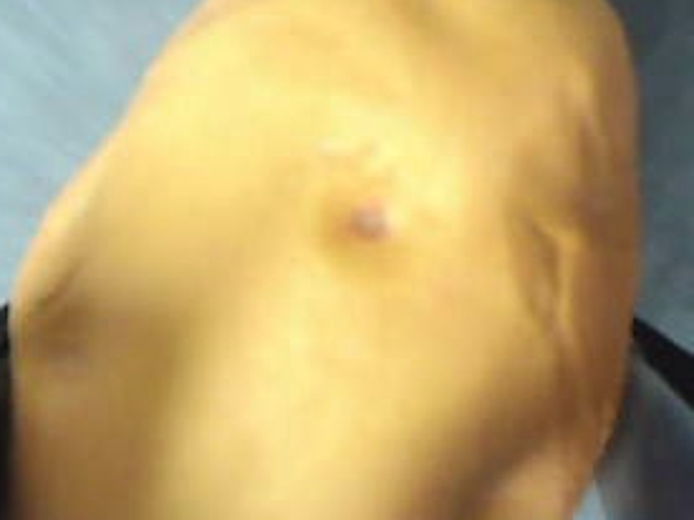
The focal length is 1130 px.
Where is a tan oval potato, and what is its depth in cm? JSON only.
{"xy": [321, 311], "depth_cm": 9.2}
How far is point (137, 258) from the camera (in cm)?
10.0
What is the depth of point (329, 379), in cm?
8.9
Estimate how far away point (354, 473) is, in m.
0.086
